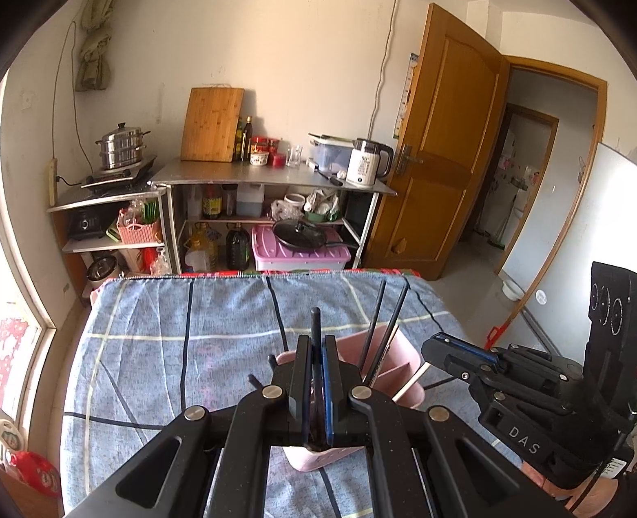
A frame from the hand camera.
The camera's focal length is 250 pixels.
what depth is the spot at (480, 181) at
A rough figure will do.
Answer: 1.5 meters.
Let me know the depth of the spot at (333, 350). A rough figure will do.
Answer: 0.1 meters.
the spot at (505, 206) vs the spot at (427, 193), which is further away
Answer: The spot at (505, 206).
Measure the straight-line distance from the spot at (480, 181) to the spot at (427, 193). A rough figure will do.
Answer: 0.5 meters.
How far does the camera sit from the spot at (305, 110)? A rough figure will do.
Answer: 1.3 meters.
How far is the spot at (271, 163) from where the picture was taken? A rough figure will do.
Answer: 1.3 meters.
